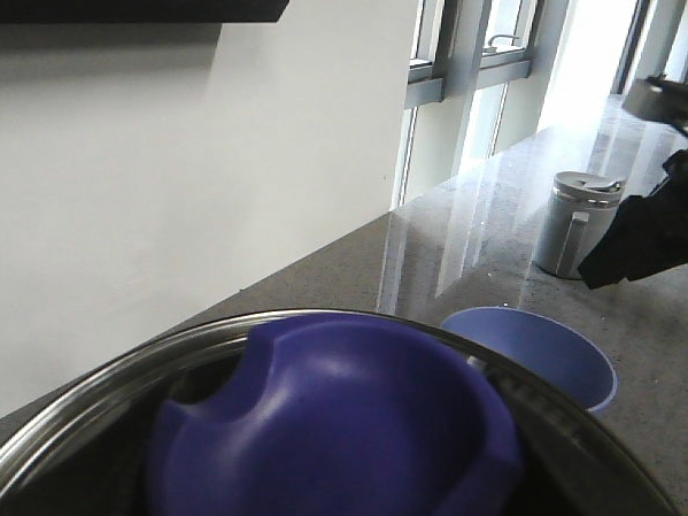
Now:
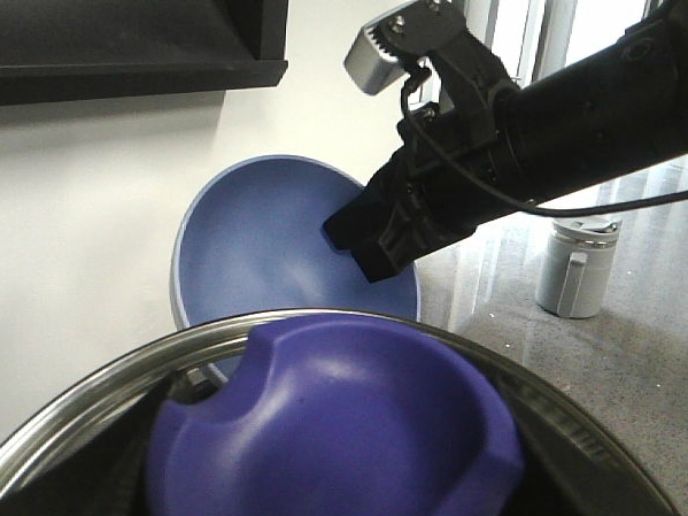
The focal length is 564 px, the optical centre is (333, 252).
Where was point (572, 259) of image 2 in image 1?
[574, 218]
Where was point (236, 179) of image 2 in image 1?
moved
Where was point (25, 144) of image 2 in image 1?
[4, 74]
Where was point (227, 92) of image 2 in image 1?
[224, 25]
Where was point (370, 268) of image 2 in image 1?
moved
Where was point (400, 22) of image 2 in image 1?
moved
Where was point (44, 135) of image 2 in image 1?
[24, 65]
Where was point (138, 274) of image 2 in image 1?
[128, 222]
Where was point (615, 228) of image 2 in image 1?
[618, 187]
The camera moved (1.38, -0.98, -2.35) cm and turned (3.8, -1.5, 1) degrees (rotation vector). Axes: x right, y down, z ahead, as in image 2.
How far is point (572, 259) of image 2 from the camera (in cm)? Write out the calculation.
In image 1: (574, 218)
Lens distortion: small
With the camera's turn undone = (574, 218) rotated by (-3.8, 1.5, -1) degrees = (591, 251)
Parallax in x = 591 - 572 = 19 px
Pixels from centre = 591 - 333 = 258 px
Depth = (focal length × move right - pixels from centre × move ahead) / parallax = (564 × 1.38 - 258 × (-2.35)) / 19 = (778.32 - (-606.3)) / 19 = 1384.62 / 19 = 72.9 cm
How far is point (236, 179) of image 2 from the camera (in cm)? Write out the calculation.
In image 1: it moved, so can't triangulate
Depth by eye ≈ 31.5 cm
